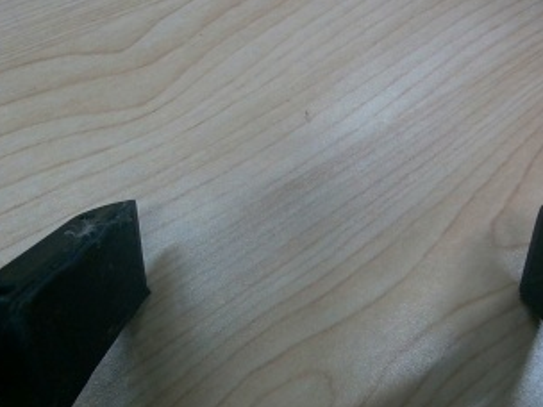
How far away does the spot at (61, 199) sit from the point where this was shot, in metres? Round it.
I'd estimate 0.11 metres.
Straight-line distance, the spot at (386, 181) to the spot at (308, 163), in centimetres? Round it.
approx 2 centimetres
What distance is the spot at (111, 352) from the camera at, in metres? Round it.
Approximately 0.09 metres.
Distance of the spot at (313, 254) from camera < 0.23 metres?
yes
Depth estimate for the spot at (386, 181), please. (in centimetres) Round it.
I'd estimate 11 centimetres.
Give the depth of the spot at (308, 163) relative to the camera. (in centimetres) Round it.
I'd say 11 centimetres.
